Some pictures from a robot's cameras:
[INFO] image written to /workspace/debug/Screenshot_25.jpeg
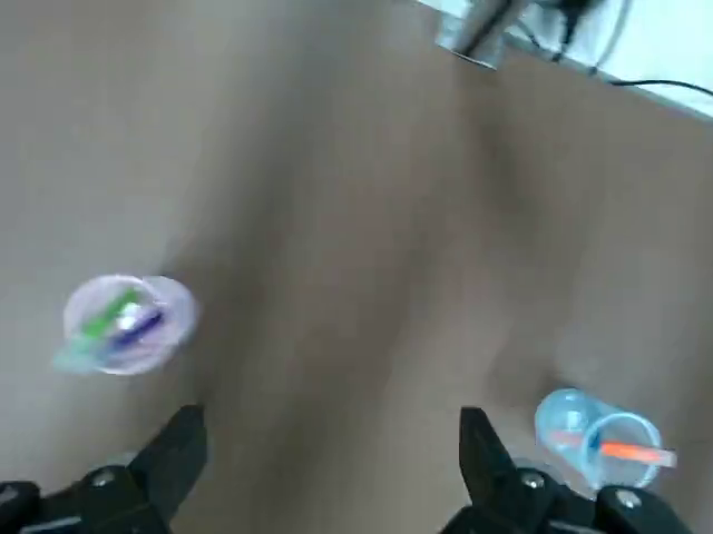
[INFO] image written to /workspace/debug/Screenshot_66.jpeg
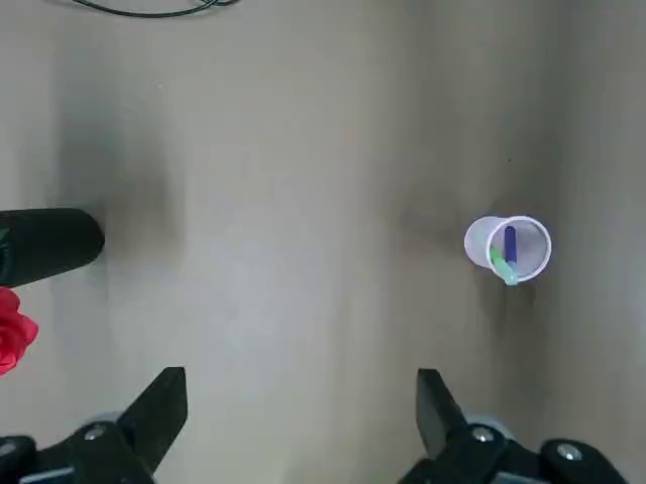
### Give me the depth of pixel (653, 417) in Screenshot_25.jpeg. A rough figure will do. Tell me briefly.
I'd say 57 centimeters.

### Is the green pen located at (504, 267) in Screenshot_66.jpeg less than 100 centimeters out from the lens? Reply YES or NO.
YES

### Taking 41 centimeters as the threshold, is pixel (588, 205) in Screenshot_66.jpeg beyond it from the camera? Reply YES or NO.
YES

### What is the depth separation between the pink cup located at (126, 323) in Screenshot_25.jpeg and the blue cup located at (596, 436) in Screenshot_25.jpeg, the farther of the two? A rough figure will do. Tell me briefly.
Estimated 7 centimeters.

